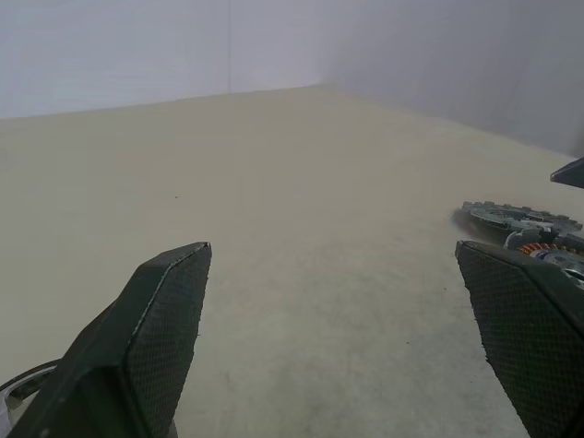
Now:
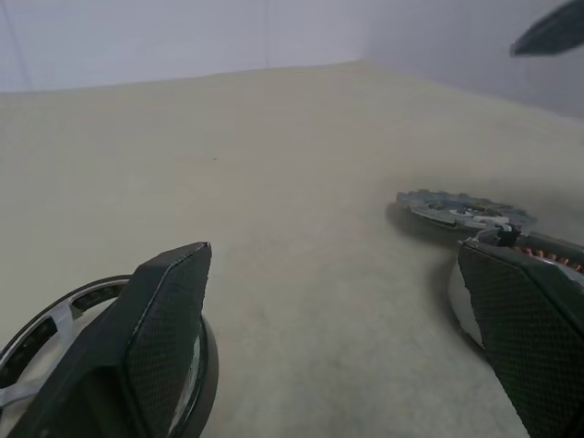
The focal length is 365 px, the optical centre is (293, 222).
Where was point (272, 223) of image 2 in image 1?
[237, 271]
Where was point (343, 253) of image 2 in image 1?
[311, 300]
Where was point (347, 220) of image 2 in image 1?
[313, 263]
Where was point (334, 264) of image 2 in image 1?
[302, 313]
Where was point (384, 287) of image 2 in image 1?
[353, 336]
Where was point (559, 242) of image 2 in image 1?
hidden
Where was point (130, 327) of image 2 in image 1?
on the gripper
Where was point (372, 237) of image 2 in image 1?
[339, 281]
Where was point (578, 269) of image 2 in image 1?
hidden
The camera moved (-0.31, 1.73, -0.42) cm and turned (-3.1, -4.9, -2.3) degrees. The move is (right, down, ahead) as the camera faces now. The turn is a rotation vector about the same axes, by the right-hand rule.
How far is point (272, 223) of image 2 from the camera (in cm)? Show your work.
Same point in image 1: (237, 271)
Lens distortion: small
Without the rotation = (237, 271) rotated by (3.1, 4.9, 2.3) degrees = (267, 249)
Disparity in y = 249 - 223 = 26 px
Pixels from centre = 249 - 222 = 27 px
Depth = (focal length × move down - pixels from centre × move ahead) / disparity = (365 × 1.73 - 27 × (-0.42)) / 26 = (631.45 - (-11.34)) / 26 = 642.79 / 26 = 24.7 cm
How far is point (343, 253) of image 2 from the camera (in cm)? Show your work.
Same point in image 1: (311, 300)
Lens distortion: small
Without the rotation = (311, 300) rotated by (3.1, 4.9, 2.3) degrees = (339, 281)
Disparity in y = 281 - 253 = 28 px
Pixels from centre = 281 - 222 = 59 px
Depth = (focal length × move down - pixels from centre × move ahead) / disparity = (365 × 1.73 - 59 × (-0.42)) / 28 = (631.45 - (-24.78)) / 28 = 656.23 / 28 = 23.4 cm
